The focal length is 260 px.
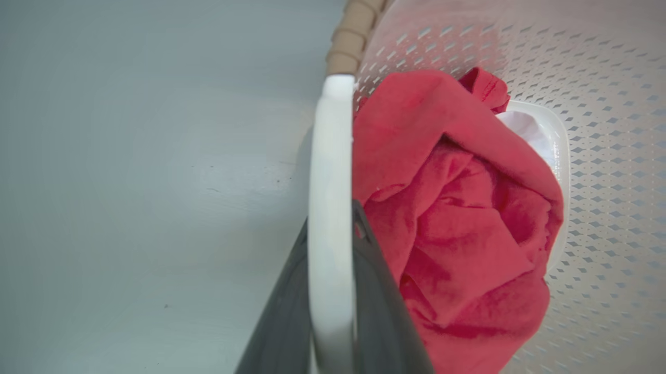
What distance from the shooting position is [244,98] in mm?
212

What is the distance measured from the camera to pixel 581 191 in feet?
0.778

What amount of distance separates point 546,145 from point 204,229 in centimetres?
33.4

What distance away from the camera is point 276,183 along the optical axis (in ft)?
0.725

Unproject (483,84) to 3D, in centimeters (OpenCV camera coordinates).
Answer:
(10.9, -8.3, 18.1)

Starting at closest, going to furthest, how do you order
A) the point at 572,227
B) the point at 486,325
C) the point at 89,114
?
the point at 486,325, the point at 89,114, the point at 572,227

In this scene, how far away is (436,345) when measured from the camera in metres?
0.123

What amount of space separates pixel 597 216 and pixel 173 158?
38.3 cm

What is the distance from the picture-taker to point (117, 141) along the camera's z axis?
195mm

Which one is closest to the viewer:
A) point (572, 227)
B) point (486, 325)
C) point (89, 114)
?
point (486, 325)

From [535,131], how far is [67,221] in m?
0.426

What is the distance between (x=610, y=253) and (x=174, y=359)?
403mm

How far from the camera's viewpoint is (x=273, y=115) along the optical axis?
0.217m

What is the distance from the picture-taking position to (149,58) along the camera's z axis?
7.59 inches

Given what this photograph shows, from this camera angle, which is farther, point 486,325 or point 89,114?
point 89,114

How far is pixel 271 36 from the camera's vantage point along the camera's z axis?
0.690 ft

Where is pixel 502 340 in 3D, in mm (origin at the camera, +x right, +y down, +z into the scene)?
(86, 72, 125)

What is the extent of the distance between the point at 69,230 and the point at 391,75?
0.875 ft

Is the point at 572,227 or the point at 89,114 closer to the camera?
the point at 89,114

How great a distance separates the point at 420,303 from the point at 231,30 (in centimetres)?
24.2

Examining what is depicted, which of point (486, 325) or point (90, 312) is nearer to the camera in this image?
point (486, 325)

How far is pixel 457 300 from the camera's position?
0.381ft

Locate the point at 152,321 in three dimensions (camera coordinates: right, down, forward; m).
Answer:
(-0.155, 0.105, 0.210)
